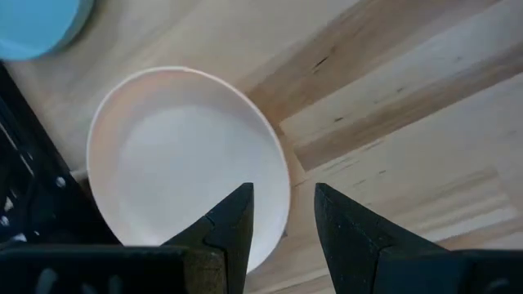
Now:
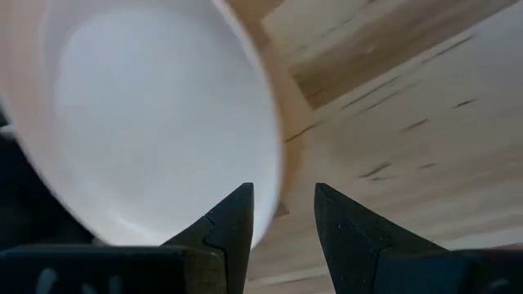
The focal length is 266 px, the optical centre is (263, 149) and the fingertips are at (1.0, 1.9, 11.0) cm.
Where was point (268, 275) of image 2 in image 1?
[271, 283]
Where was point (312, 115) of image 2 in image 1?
[305, 175]
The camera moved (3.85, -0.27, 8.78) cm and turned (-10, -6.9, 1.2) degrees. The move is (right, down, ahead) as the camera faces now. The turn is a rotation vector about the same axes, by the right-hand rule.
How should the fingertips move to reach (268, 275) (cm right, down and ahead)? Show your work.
Same point in image 1: (271, 283)
Lens distortion: small
Corrected for the turn = (271, 283) rotated by (10, 6.9, -1.2) degrees = (304, 230)
Parallax in y = 230 - 275 = -45 px
Pixels from centre = 230 - 149 = 81 px
Depth = (focal length * move down - pixels from centre * move ahead) / parallax = (266 * (-0.27) - 81 * 8.78) / (-45) = (-71.82 - 711.18) / (-45) = -783 / (-45) = 17.4 cm
Right of the camera = (x - centre x) * depth / focal length = (268 - 263) * 17.4 / 266 = 0.3 cm
Down from the camera = (y - centre y) * depth / focal length = (275 - 149) * 17.4 / 266 = 8.2 cm
Offset = (right, down, depth) - fingertips = (0.3, 8.2, 17.4) - (1.0, 1.9, 11.0) = (-0.7, 6.3, 6.4) cm
Would the fingertips close on that exact spot? no
